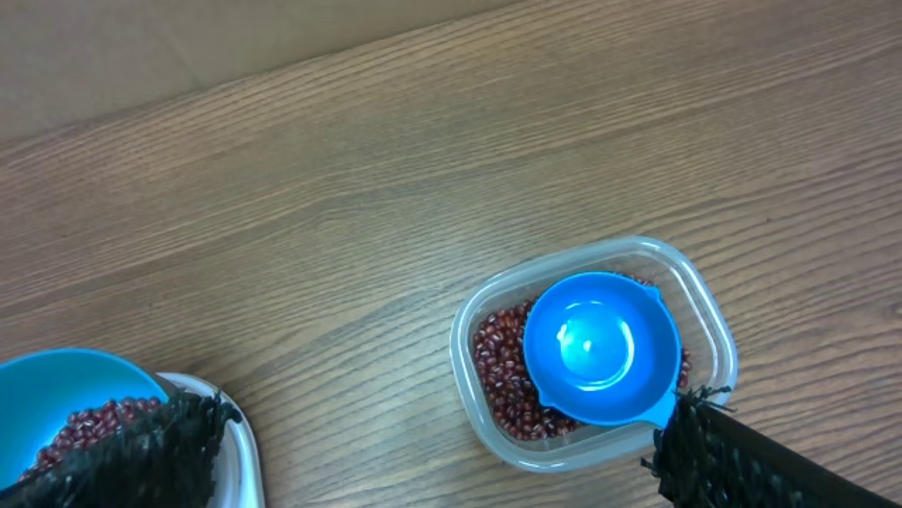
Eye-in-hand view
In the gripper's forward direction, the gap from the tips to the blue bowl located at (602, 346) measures 169 millimetres.
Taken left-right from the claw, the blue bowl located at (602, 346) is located 98 millimetres to the right.
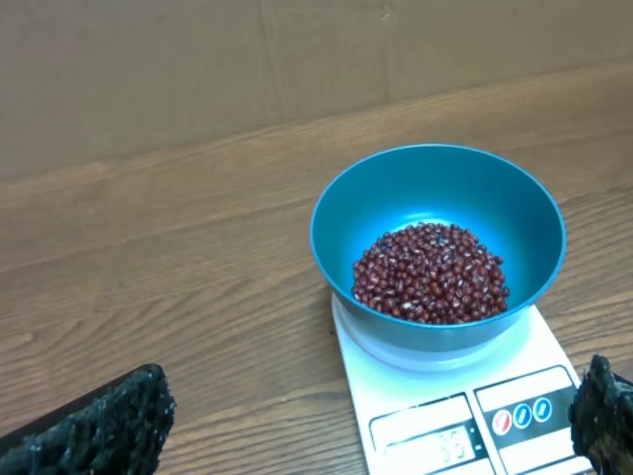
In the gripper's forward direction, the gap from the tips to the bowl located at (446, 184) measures 271 millimetres.
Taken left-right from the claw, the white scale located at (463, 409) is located 55 millimetres to the right.
